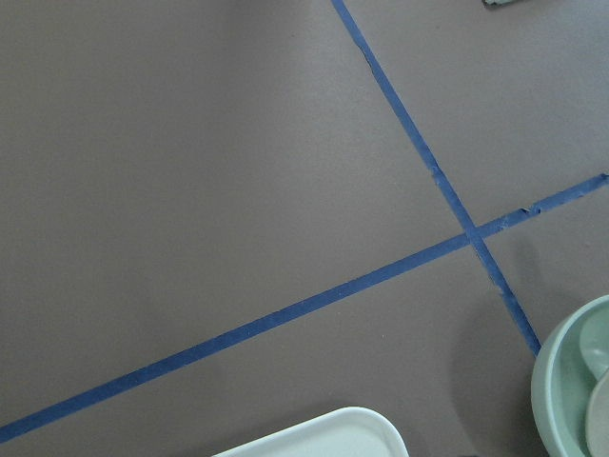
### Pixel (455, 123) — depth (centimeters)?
It's roughly 37.1cm from the lens.

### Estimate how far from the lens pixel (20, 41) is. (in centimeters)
38.0cm.

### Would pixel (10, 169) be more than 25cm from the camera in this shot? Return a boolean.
True

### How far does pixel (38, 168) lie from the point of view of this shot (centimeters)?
Estimated at 34.4cm.

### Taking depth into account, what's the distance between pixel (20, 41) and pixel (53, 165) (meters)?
0.128m

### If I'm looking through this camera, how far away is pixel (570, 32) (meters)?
Around 0.405m.

